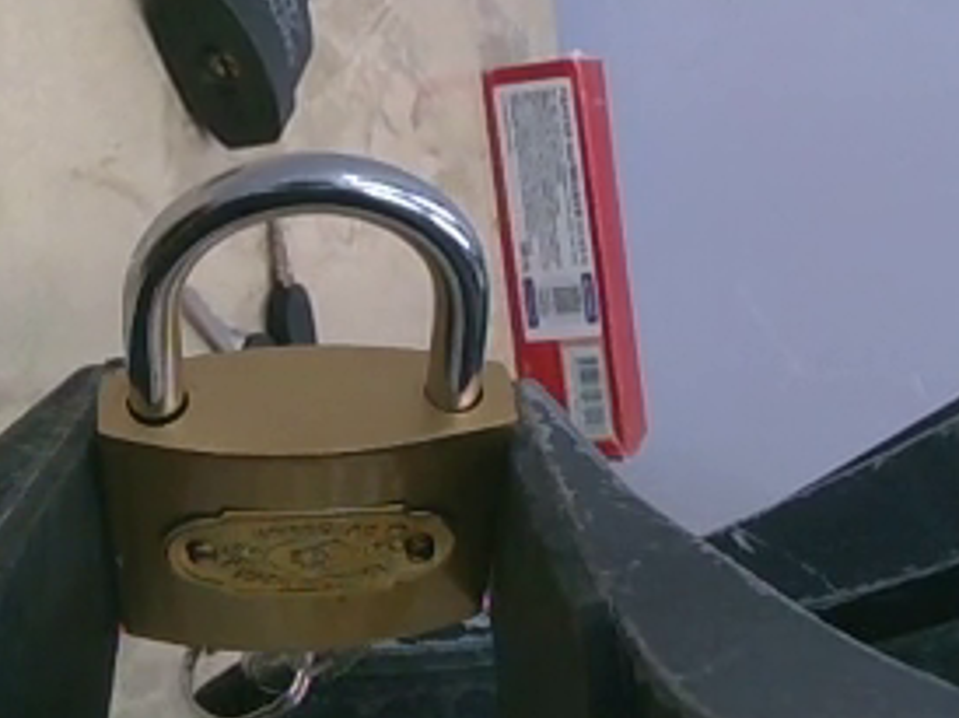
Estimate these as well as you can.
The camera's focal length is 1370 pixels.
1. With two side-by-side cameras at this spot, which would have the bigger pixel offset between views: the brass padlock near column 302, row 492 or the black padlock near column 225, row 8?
the brass padlock
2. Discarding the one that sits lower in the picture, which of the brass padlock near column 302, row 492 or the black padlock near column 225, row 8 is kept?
the black padlock
